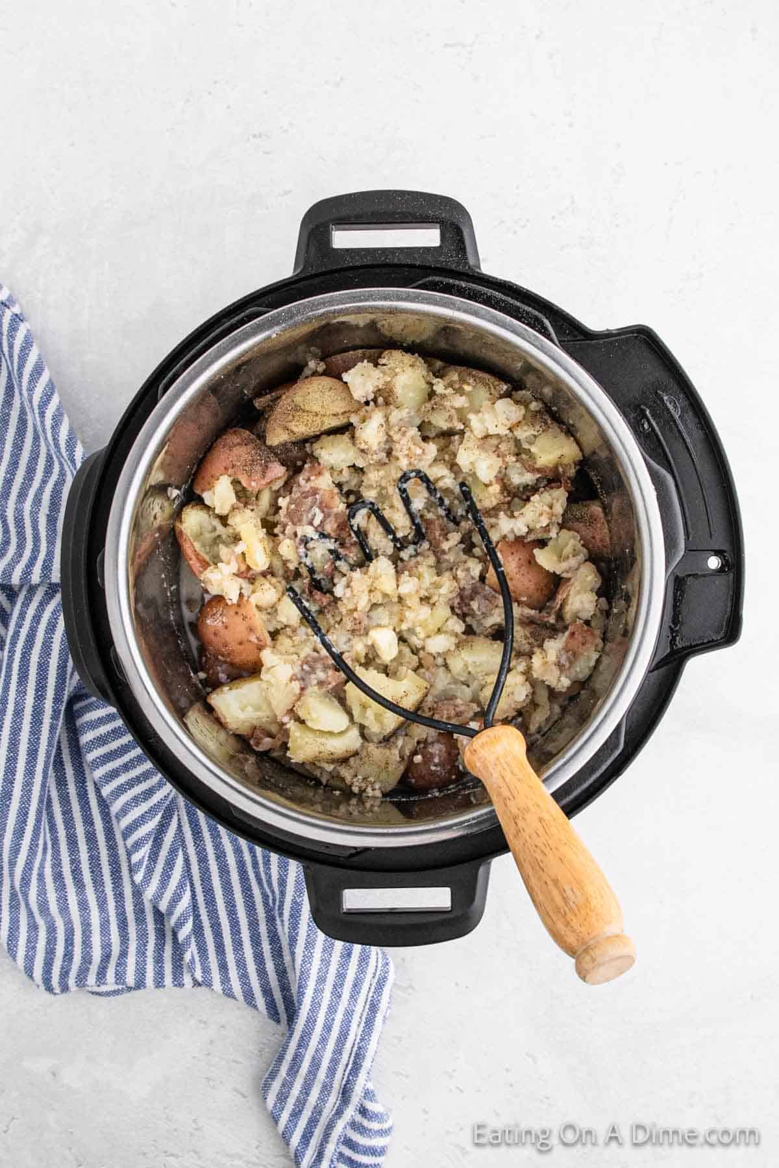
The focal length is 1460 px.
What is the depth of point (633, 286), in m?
0.75
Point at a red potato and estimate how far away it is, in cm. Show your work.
Pixel: (238, 462)
Edge pixels: (198, 467), (278, 461)
Apparent size = sqrt((278 - 198)**2 + (467 - 461)**2) = 80 px
Physical size ~ 3.7 cm
Depth = focal length * physical size / apparent size = 1460 * 3.7 / 80 = 67.5 cm
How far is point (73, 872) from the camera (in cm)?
75.1
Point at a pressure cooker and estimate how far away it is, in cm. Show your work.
Pixel: (459, 325)
Edge pixels: (255, 839), (535, 296)
Apparent size = sqrt((535 - 255)**2 + (839 - 296)**2) = 611 px
Physical size ~ 26.6 cm
Depth = focal length * physical size / apparent size = 1460 * 26.6 / 611 = 63.6 cm
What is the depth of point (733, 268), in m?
0.75
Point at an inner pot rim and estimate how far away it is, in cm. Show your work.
Pixel: (325, 312)
Edge pixels: (115, 644), (647, 471)
Apparent size = sqrt((647 - 115)**2 + (644 - 471)**2) = 559 px
Physical size ~ 23.8 cm
Depth = focal length * physical size / apparent size = 1460 * 23.8 / 559 = 62.2 cm
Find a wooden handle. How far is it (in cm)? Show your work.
Pixel: (552, 858)
Edge pixels: (483, 730), (615, 975)
Apparent size = sqrt((615 - 483)**2 + (975 - 730)**2) = 278 px
Physical size ~ 10.5 cm
Depth = focal length * physical size / apparent size = 1460 * 10.5 / 278 = 55.1 cm
